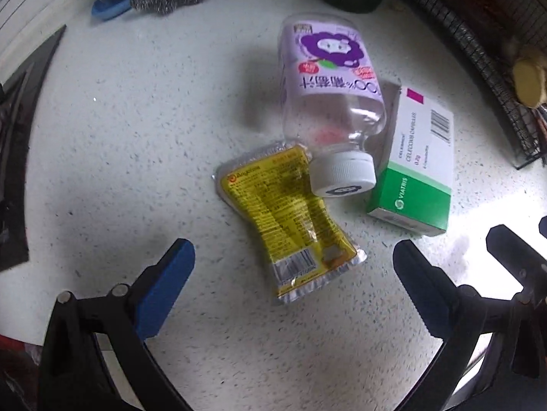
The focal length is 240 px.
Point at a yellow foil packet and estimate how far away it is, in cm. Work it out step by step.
Position in the image: (265, 184)
Edge pixels: (252, 152), (325, 283)
Size in pixels = sqrt((325 - 252)**2 + (283 - 152)**2) = 150 px
Actual size ~ 10.0 cm
Distance = focal length * actual size / size in pixels = 240 * 10.0 / 150 = 16.0 cm
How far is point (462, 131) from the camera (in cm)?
19.1
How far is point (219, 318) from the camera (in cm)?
12.7
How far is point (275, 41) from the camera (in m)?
0.203
